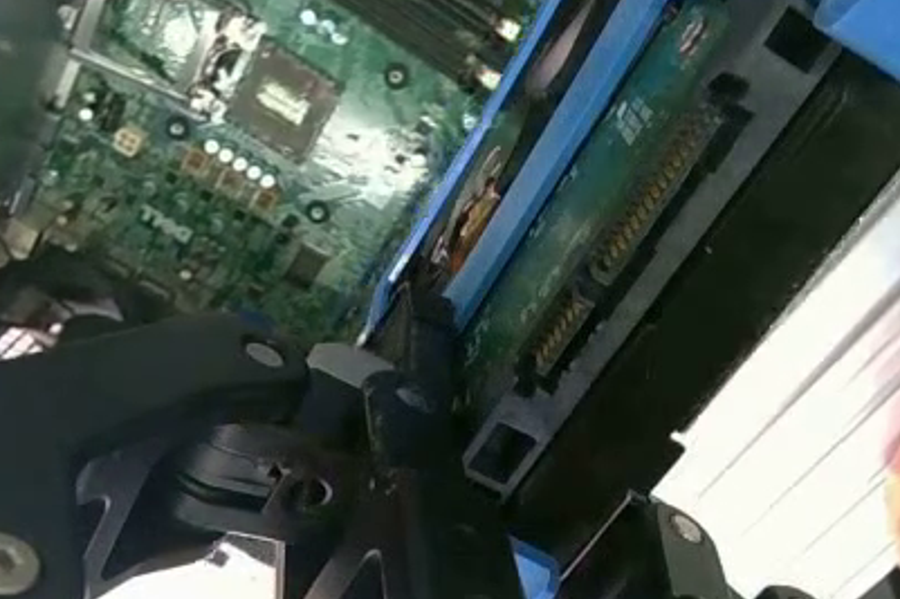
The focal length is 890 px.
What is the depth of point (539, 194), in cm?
14.2
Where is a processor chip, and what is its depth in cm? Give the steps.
Location: (283, 102)
Edges: (243, 79), (323, 123)
Span in pixels = √((323 - 243)² + (123 - 79)²) = 91 px
Actual span ≈ 4.0 cm
Distance = focal length × actual span / span in pixels = 890 × 4.0 / 91 = 39.1 cm
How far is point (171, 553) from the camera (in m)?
0.102
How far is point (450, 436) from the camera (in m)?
0.113
